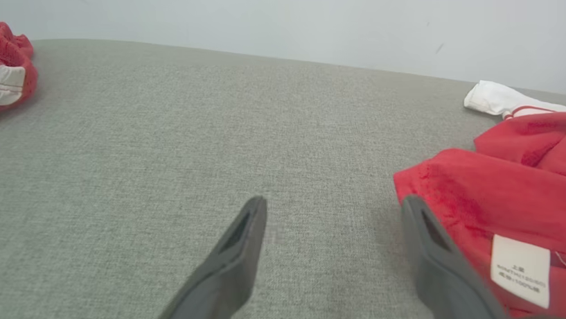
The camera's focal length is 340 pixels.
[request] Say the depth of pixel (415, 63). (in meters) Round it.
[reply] 0.59 m
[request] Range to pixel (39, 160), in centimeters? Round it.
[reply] 23 cm
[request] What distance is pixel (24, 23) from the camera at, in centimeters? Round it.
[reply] 59 cm
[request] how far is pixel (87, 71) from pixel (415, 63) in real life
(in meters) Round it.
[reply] 0.49 m
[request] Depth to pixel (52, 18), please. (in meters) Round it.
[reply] 0.59 m
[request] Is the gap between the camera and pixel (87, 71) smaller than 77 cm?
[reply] Yep
